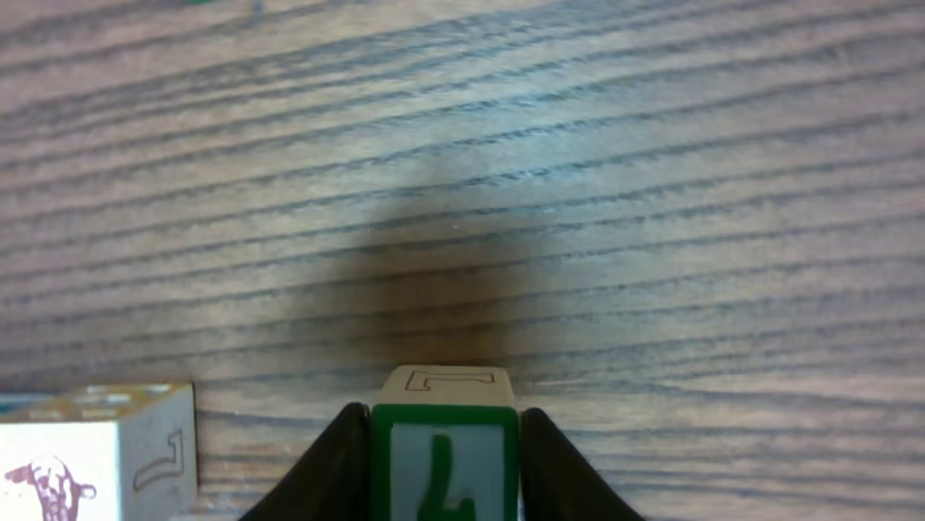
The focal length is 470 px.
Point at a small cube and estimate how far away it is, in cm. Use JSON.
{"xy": [444, 413], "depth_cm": 8.0}
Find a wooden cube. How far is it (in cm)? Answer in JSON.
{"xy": [97, 443], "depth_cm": 9.5}
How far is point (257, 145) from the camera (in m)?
0.123
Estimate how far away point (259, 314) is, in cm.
12.4
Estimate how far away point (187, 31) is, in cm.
12.3
